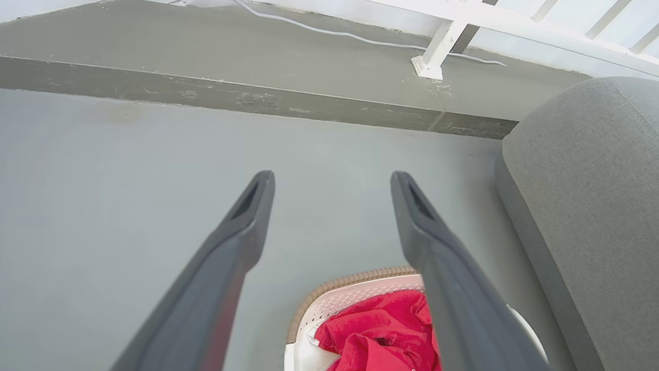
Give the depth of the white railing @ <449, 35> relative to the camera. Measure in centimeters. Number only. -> 64.5
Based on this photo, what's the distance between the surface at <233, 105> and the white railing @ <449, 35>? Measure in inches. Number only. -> 19.7
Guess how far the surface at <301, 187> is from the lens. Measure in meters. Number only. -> 0.551
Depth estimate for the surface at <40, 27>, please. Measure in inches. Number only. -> 19.1
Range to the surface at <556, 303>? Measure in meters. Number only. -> 0.492
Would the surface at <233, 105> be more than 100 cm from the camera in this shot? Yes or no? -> No
